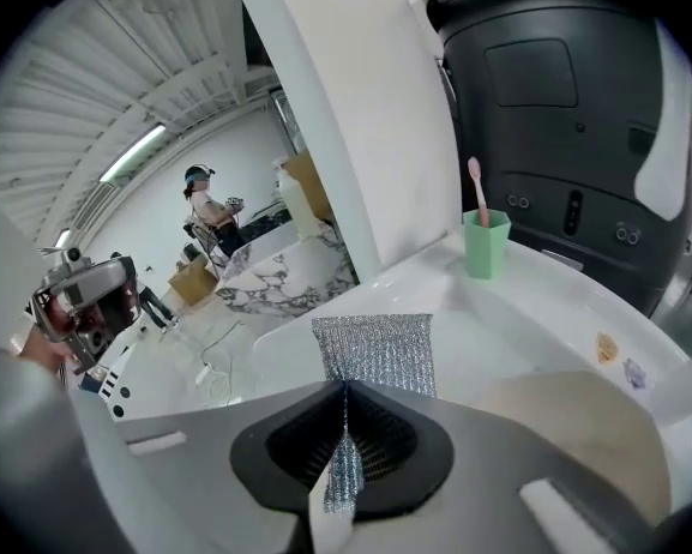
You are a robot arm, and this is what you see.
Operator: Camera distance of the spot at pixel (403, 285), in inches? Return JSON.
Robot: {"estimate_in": 11.8}
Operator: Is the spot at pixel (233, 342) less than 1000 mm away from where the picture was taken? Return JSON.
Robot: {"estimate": false}
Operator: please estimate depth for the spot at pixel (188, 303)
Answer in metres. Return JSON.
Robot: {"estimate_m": 2.761}
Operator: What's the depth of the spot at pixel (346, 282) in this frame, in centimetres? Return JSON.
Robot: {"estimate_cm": 72.8}
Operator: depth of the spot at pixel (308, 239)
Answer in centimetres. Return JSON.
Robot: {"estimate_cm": 60.0}
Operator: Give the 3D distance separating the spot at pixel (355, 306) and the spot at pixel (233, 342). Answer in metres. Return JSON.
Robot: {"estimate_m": 1.810}
